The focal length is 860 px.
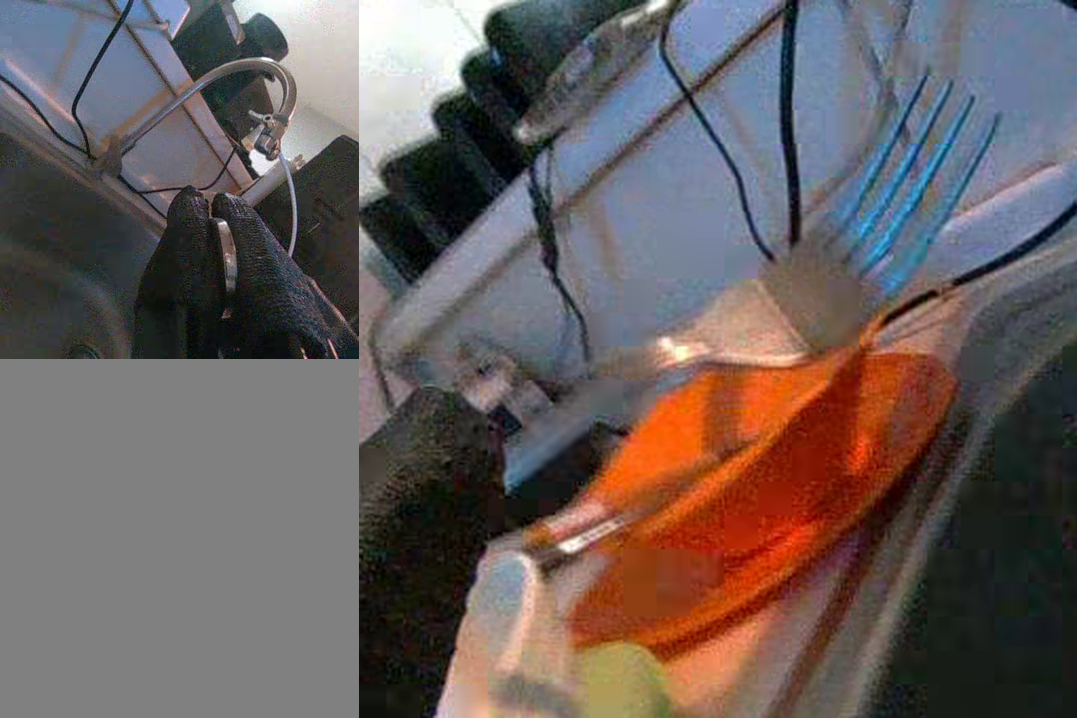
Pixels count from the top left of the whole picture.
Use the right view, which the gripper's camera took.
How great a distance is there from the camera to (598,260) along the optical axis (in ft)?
2.151

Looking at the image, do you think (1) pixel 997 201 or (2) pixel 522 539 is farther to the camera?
(1) pixel 997 201

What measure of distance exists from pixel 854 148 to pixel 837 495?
21.8cm

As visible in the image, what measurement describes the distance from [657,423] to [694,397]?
25 millimetres

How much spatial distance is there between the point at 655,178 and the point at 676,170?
21 millimetres

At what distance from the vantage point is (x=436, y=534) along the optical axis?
0.262 ft

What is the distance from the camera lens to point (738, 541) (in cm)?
36.4

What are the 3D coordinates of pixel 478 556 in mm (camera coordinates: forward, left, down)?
(90, 26, 21)

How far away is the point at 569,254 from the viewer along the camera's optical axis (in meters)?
0.671

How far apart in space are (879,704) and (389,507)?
227 mm

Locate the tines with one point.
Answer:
(919, 191)

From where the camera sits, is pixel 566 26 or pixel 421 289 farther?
pixel 421 289

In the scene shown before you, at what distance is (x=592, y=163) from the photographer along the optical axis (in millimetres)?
592

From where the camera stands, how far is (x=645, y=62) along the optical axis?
520 mm

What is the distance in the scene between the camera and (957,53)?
437mm

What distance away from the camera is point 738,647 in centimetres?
32.9

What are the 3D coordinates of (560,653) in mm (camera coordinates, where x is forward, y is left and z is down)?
(251, 47, 87)

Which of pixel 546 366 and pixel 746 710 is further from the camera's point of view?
pixel 546 366
